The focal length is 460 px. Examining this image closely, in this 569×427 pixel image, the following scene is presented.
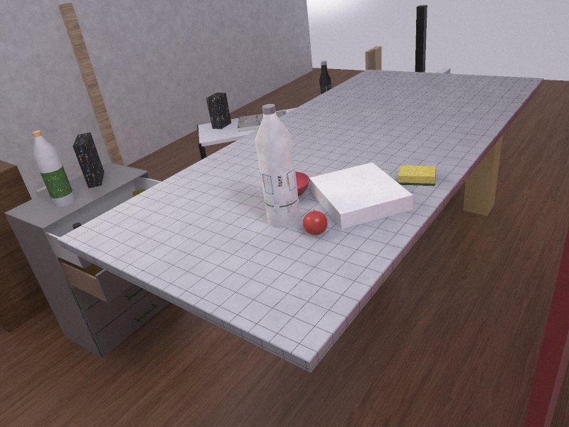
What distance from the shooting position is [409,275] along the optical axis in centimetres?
236.8

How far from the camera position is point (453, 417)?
166.1 cm

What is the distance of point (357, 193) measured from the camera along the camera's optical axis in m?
1.216

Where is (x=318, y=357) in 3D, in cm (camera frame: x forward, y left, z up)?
(83.4, -6.2, -26.0)

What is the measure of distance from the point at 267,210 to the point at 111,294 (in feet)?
2.992

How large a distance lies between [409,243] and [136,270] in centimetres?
65.3

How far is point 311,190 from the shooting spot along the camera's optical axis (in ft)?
4.408

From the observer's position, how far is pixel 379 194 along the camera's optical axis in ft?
3.923

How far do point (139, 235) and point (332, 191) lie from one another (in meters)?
0.536

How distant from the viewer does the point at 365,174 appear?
130.3 cm

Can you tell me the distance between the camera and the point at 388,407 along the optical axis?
1.727 meters

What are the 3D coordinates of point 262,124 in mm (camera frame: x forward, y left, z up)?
(1087, 51, 209)

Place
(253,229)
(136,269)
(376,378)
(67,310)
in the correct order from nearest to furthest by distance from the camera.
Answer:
(136,269) → (253,229) → (376,378) → (67,310)

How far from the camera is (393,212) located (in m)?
1.182

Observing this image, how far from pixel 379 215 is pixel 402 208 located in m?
0.064

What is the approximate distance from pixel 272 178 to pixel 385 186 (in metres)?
0.319

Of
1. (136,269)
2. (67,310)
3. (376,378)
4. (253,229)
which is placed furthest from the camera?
(67,310)

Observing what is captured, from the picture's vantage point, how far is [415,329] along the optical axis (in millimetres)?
2046

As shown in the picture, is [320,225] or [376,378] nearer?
[320,225]

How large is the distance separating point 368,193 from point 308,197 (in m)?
0.192

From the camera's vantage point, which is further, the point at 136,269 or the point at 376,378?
the point at 376,378

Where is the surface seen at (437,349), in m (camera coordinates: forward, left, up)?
(1.933, -0.639, -0.570)
